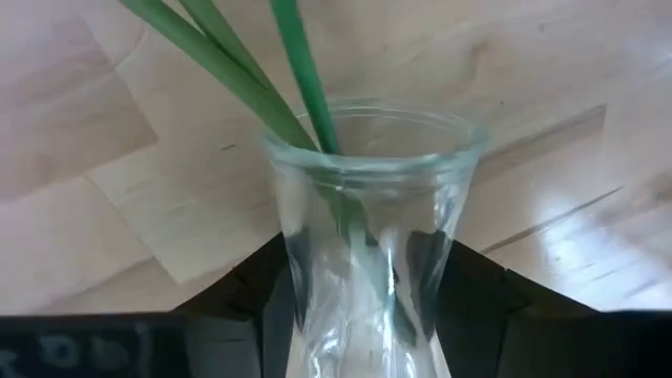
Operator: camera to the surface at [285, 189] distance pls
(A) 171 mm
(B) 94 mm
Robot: B
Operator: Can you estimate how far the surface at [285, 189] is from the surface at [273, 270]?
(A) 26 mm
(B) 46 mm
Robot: A
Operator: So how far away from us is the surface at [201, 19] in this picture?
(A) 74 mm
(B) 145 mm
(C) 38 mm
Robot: A
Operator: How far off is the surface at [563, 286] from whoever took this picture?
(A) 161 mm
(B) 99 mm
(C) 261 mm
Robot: A
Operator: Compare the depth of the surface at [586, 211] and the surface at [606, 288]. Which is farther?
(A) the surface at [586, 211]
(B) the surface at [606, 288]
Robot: B
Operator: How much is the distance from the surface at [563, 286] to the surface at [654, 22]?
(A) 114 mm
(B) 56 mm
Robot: A
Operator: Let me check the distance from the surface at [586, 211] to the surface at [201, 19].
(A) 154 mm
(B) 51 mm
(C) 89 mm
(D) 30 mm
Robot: A
